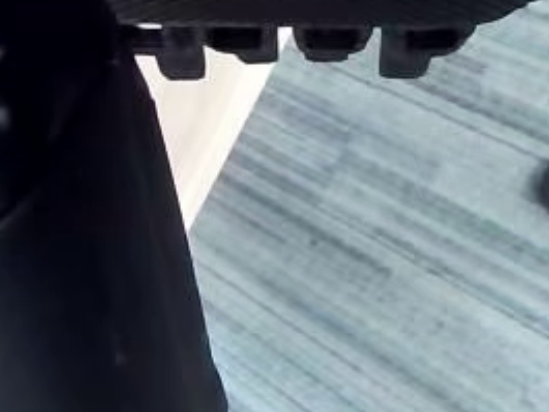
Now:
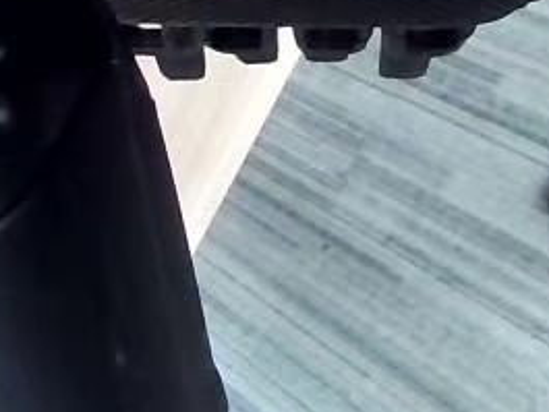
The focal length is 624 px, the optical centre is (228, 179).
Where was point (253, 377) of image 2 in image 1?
[243, 376]
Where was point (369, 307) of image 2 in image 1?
[359, 301]
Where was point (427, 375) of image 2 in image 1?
[419, 368]
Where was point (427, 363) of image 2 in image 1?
[419, 355]
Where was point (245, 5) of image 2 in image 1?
on the gripper
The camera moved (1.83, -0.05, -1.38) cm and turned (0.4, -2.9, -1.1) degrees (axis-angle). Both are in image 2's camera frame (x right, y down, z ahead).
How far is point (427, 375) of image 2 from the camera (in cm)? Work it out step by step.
In image 1: (419, 368)
Lens distortion: small
With the camera's turn undone = (419, 368) rotated by (-0.4, 2.9, 1.1) degrees = (451, 380)
Shift in x = 451 − 427 = 24 px
Pixels from centre = 451 − 228 = 223 px
Depth = (focal length × move right − pixels from centre × move ahead) / shift = (624 × 1.83 − 223 × (-1.38)) / 24 = (1141.92 − (-307.74)) / 24 = 1449.66 / 24 = 60.4 cm
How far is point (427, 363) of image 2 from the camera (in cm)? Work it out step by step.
In image 1: (419, 355)
Lens distortion: small
With the camera's turn undone = (419, 355) rotated by (-0.4, 2.9, 1.1) degrees = (451, 367)
Shift in x = 451 − 427 = 24 px
Pixels from centre = 451 − 228 = 223 px
Depth = (focal length × move right − pixels from centre × move ahead) / shift = (624 × 1.83 − 223 × (-1.38)) / 24 = (1141.92 − (-307.74)) / 24 = 1449.66 / 24 = 60.4 cm
